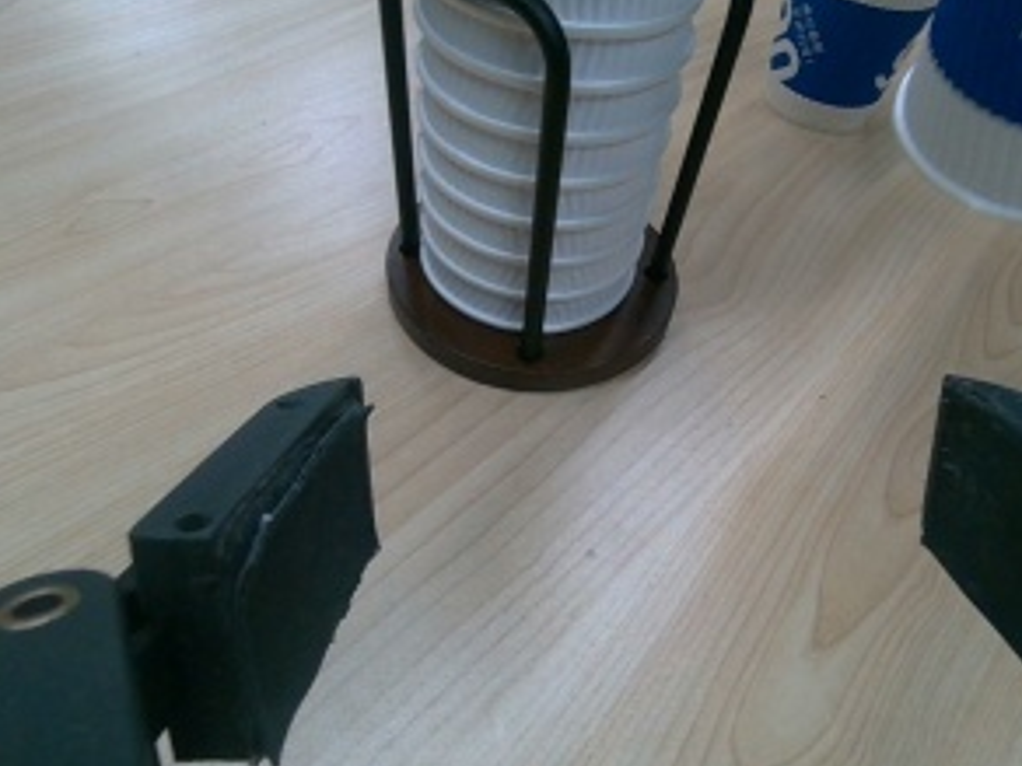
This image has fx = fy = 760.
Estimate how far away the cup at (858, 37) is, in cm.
36.2
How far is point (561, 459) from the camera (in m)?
0.242
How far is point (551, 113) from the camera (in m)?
0.182
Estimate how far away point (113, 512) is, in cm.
21.0
